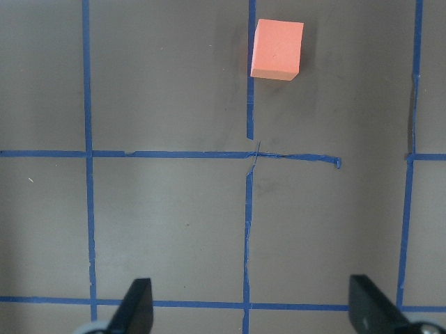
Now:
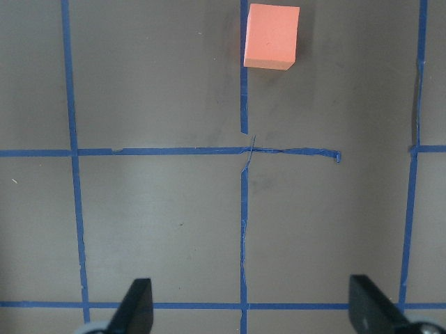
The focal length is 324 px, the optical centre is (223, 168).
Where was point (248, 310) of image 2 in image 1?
[250, 310]
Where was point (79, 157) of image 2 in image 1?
[93, 158]
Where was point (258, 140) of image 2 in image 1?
[262, 146]
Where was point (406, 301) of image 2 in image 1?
[403, 304]
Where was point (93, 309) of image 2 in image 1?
[100, 306]
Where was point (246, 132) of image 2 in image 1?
[251, 138]
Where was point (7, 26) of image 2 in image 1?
[31, 35]
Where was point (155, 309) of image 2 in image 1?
[160, 308]
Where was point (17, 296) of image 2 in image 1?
[28, 291]
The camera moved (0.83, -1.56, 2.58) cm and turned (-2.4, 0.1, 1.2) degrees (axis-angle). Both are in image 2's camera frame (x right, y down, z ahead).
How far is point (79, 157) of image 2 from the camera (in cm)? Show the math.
Same point in image 1: (93, 158)
Lens distortion: small
Without the rotation = (93, 158) rotated by (2.4, -0.1, -1.2) degrees = (92, 147)
Disparity in x = 92 - 79 = 13 px
Pixels from centre = 92 - 223 = -131 px
Depth = (focal length * move right - pixels from centre * move ahead) / disparity = (324 * 0.83 - (-131) * 2.58) / 13 = (268.92 - (-337.98)) / 13 = 606.9 / 13 = 46.7 cm
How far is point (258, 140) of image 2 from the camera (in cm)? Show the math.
Same point in image 1: (262, 146)
Lens distortion: small
Without the rotation = (262, 146) rotated by (2.4, -0.1, -1.2) degrees = (261, 132)
Disparity in y = 132 - 140 = -8 px, too small to triangulate
Estimated depth: about 45.8 cm
